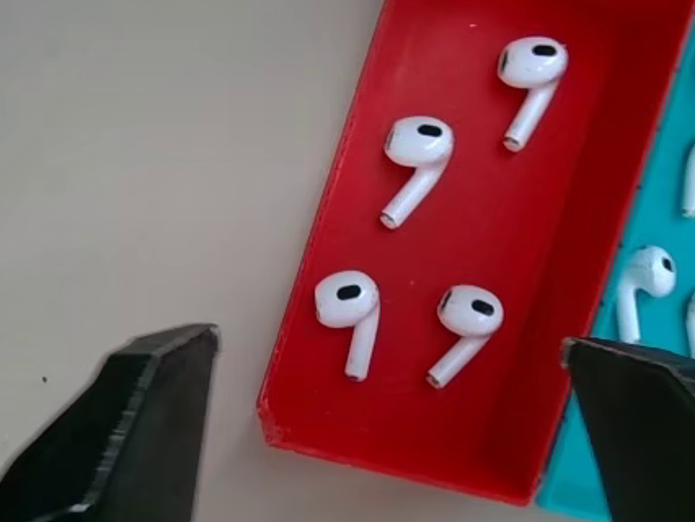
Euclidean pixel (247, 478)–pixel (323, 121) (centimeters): 10
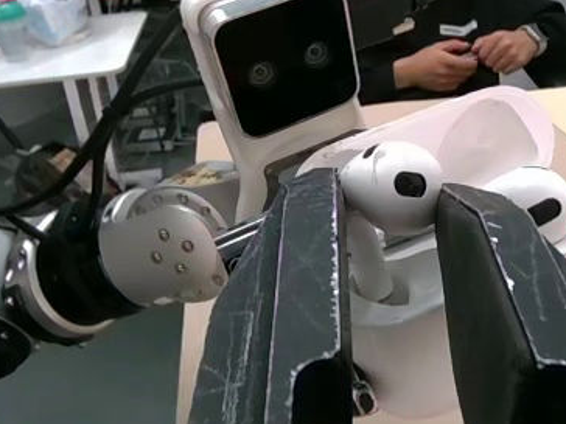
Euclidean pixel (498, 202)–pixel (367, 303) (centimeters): 5
